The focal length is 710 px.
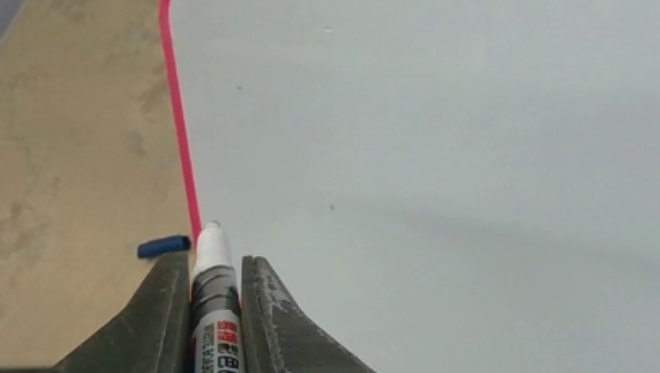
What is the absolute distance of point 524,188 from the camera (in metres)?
0.295

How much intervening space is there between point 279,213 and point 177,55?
0.099m

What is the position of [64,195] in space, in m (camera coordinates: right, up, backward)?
(-0.233, -0.008, -0.591)

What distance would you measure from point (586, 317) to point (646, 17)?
0.379 ft

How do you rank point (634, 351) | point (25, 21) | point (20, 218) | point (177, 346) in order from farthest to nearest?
point (25, 21)
point (20, 218)
point (634, 351)
point (177, 346)

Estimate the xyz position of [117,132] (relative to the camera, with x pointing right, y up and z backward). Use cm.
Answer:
(-18.5, 4.7, -59.2)

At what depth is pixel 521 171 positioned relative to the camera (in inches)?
11.57

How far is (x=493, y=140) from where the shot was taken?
11.66 inches

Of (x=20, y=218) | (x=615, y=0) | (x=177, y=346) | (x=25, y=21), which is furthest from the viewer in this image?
(x=25, y=21)

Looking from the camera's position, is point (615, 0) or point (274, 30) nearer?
point (615, 0)

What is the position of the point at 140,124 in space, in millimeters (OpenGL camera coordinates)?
(-162, 53, -582)

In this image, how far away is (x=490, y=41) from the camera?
28.9 cm

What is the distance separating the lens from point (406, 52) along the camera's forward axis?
305 mm

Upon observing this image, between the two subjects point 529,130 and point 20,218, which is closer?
point 529,130

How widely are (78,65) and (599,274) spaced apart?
0.531 meters

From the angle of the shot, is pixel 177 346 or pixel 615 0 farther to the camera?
pixel 615 0

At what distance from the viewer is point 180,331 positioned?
3.86 inches

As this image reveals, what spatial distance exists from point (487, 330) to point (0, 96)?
58.9cm

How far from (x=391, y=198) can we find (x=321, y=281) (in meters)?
0.056

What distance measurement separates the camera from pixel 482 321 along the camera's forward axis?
31.3 cm

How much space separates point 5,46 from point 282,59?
0.540 meters

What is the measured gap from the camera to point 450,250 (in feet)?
1.028

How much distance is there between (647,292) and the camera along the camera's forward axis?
0.925 ft
